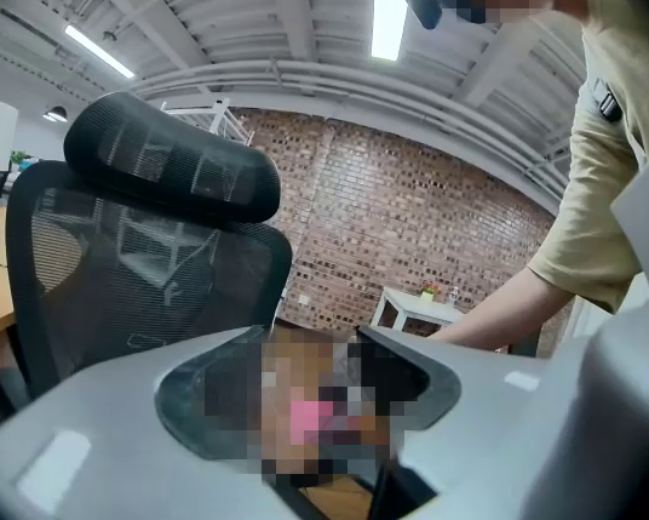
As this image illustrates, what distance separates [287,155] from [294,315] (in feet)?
5.64

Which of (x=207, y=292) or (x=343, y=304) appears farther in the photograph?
(x=343, y=304)

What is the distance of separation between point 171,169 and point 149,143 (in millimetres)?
52

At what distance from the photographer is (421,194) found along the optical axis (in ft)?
5.69

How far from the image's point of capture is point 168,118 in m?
0.18

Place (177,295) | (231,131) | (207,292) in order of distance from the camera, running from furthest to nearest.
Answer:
1. (231,131)
2. (207,292)
3. (177,295)

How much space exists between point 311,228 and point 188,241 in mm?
1587

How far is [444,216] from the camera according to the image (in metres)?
1.74

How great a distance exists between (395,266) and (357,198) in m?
0.78

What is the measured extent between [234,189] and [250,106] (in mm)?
2388

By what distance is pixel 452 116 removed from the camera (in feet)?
4.19

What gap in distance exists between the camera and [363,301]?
1.85 metres

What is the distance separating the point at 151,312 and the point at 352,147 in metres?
2.06

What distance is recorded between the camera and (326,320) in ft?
6.14

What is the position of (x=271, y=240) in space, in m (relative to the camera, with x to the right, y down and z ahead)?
(-0.114, -0.041, 0.384)

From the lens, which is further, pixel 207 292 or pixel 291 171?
pixel 291 171

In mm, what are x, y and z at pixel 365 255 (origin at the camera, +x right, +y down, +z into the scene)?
(406, -46, 1815)

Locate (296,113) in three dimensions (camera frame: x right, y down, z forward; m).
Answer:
(-0.303, -1.685, 1.697)

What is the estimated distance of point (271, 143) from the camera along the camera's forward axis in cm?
173.8

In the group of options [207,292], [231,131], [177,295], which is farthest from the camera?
[231,131]

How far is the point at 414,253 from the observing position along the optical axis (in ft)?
5.88

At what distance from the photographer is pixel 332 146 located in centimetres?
172.3

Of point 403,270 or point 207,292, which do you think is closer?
point 207,292
